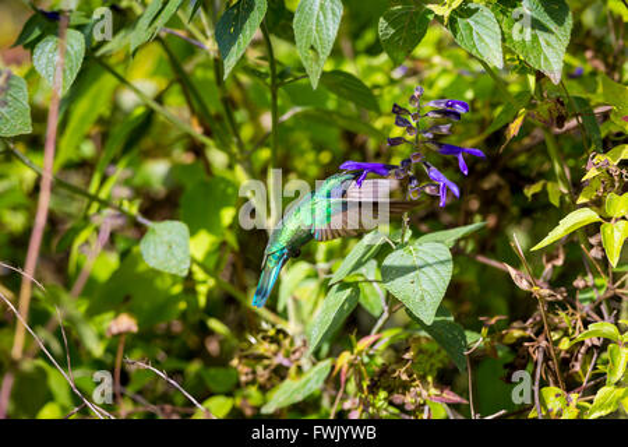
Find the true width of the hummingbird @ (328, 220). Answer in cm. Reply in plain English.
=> The true width of the hummingbird @ (328, 220) is 2.8 cm.
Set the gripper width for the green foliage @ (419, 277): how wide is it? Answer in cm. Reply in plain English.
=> A grasp on the green foliage @ (419, 277) requires a jaw opening of about 4.0 cm.
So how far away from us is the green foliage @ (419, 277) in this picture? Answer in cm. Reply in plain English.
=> The green foliage @ (419, 277) is at a depth of 51.5 cm.
